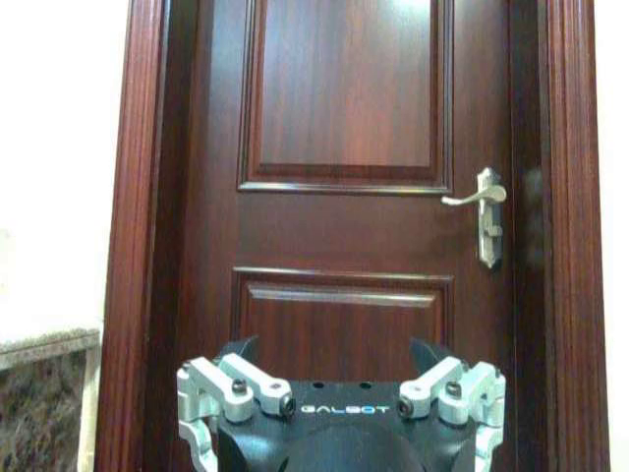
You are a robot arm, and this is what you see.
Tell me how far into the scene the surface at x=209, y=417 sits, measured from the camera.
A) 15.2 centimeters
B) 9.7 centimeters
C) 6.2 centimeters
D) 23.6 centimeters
A
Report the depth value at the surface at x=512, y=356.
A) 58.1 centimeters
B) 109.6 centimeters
A
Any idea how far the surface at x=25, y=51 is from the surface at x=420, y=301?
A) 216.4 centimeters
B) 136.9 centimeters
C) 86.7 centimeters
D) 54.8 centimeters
C
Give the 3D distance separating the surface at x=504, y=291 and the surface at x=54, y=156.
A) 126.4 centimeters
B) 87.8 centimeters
B
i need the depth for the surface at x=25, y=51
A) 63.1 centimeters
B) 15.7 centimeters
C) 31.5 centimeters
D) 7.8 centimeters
A
